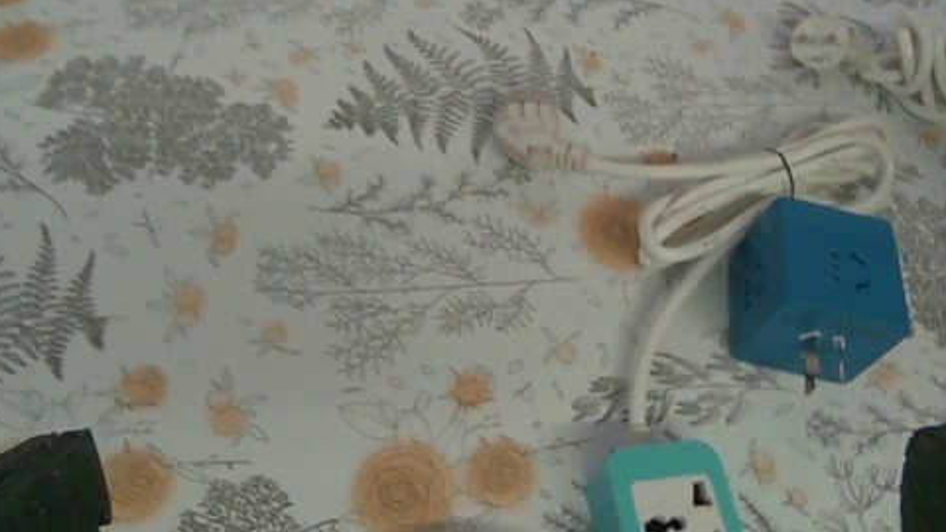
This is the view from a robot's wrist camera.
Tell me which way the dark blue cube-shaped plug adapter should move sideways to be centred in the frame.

left

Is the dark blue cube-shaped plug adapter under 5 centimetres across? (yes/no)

no

